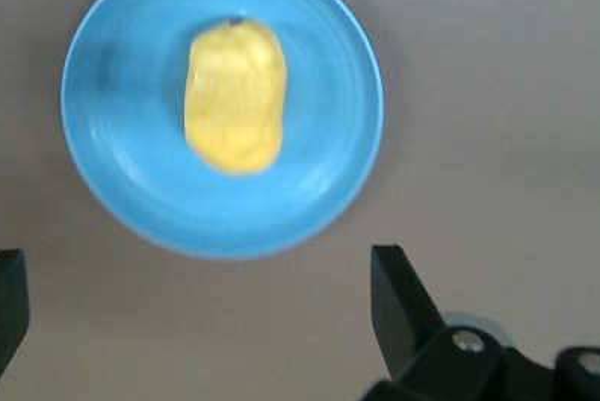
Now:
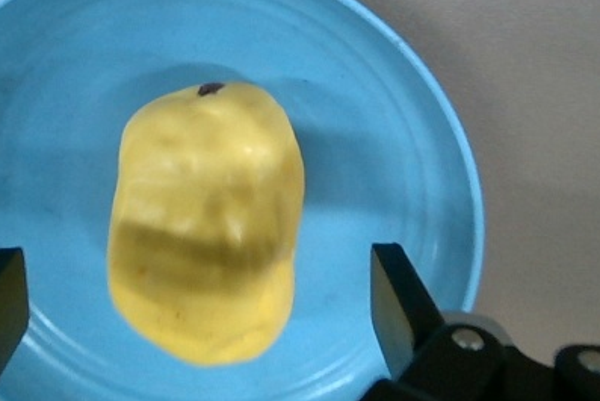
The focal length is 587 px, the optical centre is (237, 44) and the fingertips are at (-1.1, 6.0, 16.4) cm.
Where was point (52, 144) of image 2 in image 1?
[145, 61]
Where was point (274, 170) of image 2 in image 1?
[271, 61]
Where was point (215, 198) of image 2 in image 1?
[241, 75]
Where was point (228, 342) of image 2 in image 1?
[248, 152]
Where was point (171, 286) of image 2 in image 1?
[219, 123]
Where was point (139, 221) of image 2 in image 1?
[203, 89]
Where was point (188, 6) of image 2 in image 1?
out of view
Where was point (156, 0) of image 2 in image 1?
out of view
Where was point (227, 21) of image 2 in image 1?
out of view
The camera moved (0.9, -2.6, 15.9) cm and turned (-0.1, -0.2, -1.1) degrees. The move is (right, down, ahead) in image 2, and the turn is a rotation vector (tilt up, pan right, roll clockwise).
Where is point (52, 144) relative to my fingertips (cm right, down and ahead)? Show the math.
In image 1: (145, 61)
Lens distortion: small
With the camera's turn undone = (145, 61) rotated by (0.1, 0.2, 1.1) degrees = (147, 58)
Shift in x = 147 - 52 = 95 px
Pixels from centre = 147 - 237 = -90 px
Depth = (focal length * move right - pixels from centre * move ahead) / shift = (587 * 0.9 - (-90) * 15.9) / 95 = (528.3 - (-1431)) / 95 = 1959.3 / 95 = 20.6 cm
Right of the camera = (x - centre x) * depth / focal length = (52 - 237) * 20.6 / 587 = -6.5 cm
Down from the camera = (y - centre y) * depth / focal length = (144 - 44) * 20.6 / 587 = 3.5 cm
From the fingertips = (right, down, depth) - fingertips = (-6.5, 3.5, 20.6) - (-1.1, 6.0, 16.4) = (-5.4, -2.5, 4.2) cm
Would the fingertips close on that exact spot? no
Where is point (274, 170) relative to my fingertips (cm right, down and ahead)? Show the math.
In image 1: (271, 61)
Lens distortion: small
With the camera's turn undone = (271, 61) rotated by (0.1, 0.2, 1.1) degrees = (273, 61)
Shift in y = 61 - 170 = -109 px
Pixels from centre = 61 - 44 = 17 px
Depth = (focal length * move down - pixels from centre * move ahead) / shift = (587 * (-2.6) - 17 * 15.9) / (-109) = (-1526.2 - 270.3) / (-109) = -1796.5 / (-109) = 16.5 cm
Right of the camera = (x - centre x) * depth / focal length = (274 - 237) * 16.5 / 587 = 1.0 cm
Down from the camera = (y - centre y) * depth / focal length = (170 - 44) * 16.5 / 587 = 3.5 cm
From the fingertips = (right, down, depth) - fingertips = (1.0, 3.5, 16.5) - (-1.1, 6.0, 16.4) = (2.1, -2.5, 0.1) cm
Would the fingertips close on that exact spot? no
